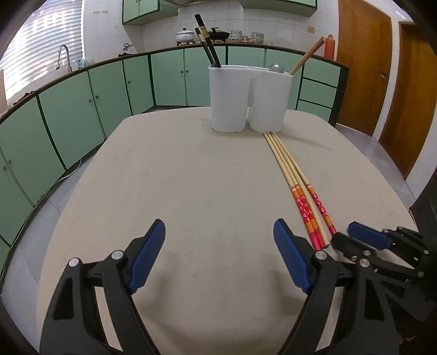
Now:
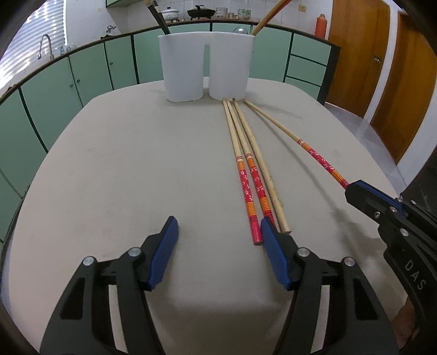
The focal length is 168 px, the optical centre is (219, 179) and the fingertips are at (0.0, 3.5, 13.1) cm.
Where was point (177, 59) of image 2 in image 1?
[228, 92]
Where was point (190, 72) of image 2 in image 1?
[236, 104]
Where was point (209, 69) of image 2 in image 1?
[252, 102]
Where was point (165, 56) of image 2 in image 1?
[216, 88]
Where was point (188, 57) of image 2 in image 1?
[237, 91]
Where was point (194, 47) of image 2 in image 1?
[242, 81]
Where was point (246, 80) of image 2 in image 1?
[284, 114]
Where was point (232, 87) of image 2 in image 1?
[272, 120]
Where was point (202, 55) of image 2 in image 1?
[248, 89]
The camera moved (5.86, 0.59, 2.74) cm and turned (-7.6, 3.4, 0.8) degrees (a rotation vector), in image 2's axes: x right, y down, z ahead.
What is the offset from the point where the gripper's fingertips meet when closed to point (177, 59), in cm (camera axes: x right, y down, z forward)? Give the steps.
Same point in image 1: (228, 92)
Lens distortion: too large to triangulate
Estimated depth ≈ 20.1 cm
Right of the camera ≈ -6.3 cm
Down from the camera ≈ -18.0 cm
From the fingertips = (right, down, depth) - fingertips = (-6.3, -18.0, 20.1) - (0.0, 3.5, 13.1) = (-6.3, -21.5, 7.0) cm
Between the fingers? no
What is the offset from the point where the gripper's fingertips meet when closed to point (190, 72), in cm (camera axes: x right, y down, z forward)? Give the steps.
Same point in image 1: (236, 104)
Lens distortion: too large to triangulate
Estimated depth ≈ 22.4 cm
Right of the camera ≈ -4.6 cm
Down from the camera ≈ -16.8 cm
From the fingertips = (right, down, depth) - fingertips = (-4.6, -16.8, 22.4) - (0.0, 3.5, 13.1) = (-4.6, -20.3, 9.3) cm
Between the fingers? no
